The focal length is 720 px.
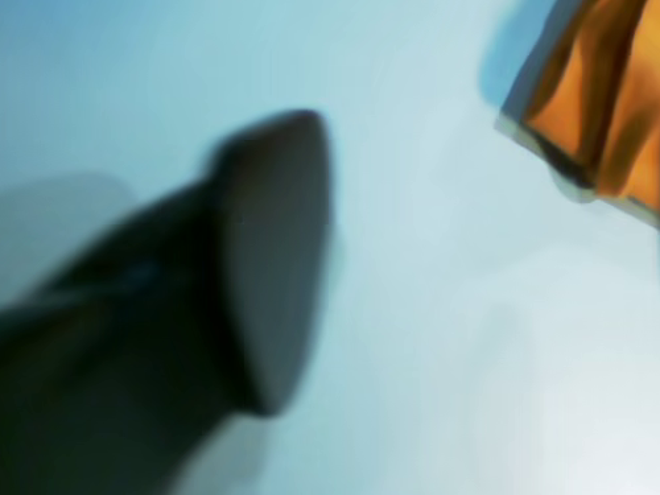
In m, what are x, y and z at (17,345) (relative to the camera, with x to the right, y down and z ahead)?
(-0.026, 0.008, 0.071)

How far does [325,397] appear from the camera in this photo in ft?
0.613

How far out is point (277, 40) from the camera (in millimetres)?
186

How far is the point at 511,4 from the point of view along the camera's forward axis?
7.70 inches

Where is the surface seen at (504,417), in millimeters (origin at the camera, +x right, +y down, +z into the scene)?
(48, 47, 195)

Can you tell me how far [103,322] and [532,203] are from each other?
145 millimetres

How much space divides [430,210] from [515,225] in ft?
0.083

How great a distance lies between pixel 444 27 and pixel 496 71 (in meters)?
0.019

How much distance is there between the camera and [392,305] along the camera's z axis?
0.190m

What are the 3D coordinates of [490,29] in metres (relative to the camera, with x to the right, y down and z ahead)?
(0.045, -0.061, 0.195)

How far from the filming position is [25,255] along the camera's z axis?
0.581ft

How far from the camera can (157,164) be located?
18.1cm

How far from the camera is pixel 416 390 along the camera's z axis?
191mm

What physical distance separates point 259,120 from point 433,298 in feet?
0.208

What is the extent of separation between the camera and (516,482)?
19.5cm

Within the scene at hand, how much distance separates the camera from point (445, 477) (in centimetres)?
19.2

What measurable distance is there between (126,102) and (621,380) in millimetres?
152

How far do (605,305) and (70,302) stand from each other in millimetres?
163
